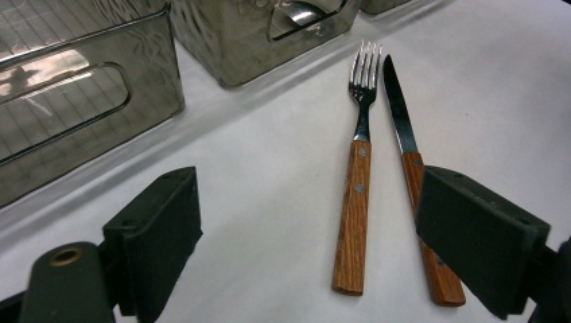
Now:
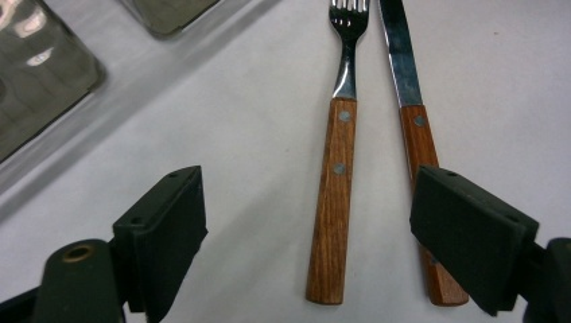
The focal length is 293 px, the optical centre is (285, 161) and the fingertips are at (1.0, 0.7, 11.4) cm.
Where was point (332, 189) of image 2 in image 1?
[354, 202]
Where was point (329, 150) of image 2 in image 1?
[351, 174]
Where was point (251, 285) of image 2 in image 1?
[285, 276]
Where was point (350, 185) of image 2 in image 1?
[367, 203]
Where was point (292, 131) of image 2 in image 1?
[321, 162]
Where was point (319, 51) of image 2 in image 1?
[342, 110]
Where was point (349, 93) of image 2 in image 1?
[365, 138]
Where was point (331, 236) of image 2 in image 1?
[354, 237]
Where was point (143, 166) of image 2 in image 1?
[205, 173]
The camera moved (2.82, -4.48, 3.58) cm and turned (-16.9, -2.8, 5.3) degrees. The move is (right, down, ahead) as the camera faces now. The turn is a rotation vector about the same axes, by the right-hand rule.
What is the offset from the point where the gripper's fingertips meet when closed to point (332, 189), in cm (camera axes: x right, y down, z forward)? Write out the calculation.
In image 1: (354, 202)
Lens distortion: small
Corrected for the turn = (354, 202) rotated by (16.9, 2.8, -5.3) degrees = (369, 108)
Shift in y = 108 - 189 = -81 px
Pixels from centre = 108 - 161 = -53 px
Depth = (focal length · move down - pixels from centre · move ahead) / shift = (293 · (-4.48) - (-53) · 3.58) / (-81) = (-1312.64 - (-189.74)) / (-81) = -1122.9 / (-81) = 13.9 cm
Right of the camera = (x - centre x) · depth / focal length = (332 - 285) · 13.9 / 293 = 2.2 cm
Down from the camera = (y - centre y) · depth / focal length = (189 - 161) · 13.9 / 293 = 1.3 cm
From the fingertips = (right, down, depth) - fingertips = (2.2, 1.3, 13.9) - (1.0, 0.7, 11.4) = (1.2, 0.6, 2.5) cm
Is that point where the fingertips would close? no
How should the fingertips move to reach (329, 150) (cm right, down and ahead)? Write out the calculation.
In image 1: (351, 174)
Lens distortion: small
Corrected for the turn = (351, 174) rotated by (16.9, 2.8, -5.3) degrees = (366, 78)
Shift in y = 78 - 150 = -72 px
Pixels from centre = 78 - 161 = -83 px
Depth = (focal length · move down - pixels from centre · move ahead) / shift = (293 · (-4.48) - (-83) · 3.58) / (-72) = (-1312.64 - (-297.14)) / (-72) = -1015.5 / (-72) = 14.1 cm
Right of the camera = (x - centre x) · depth / focal length = (329 - 285) · 14.1 / 293 = 2.1 cm
Down from the camera = (y - centre y) · depth / focal length = (150 - 161) · 14.1 / 293 = -0.5 cm
From the fingertips = (right, down, depth) - fingertips = (2.1, -0.5, 14.1) - (1.0, 0.7, 11.4) = (1.1, -1.2, 2.7) cm
Is that point where the fingertips would close? no
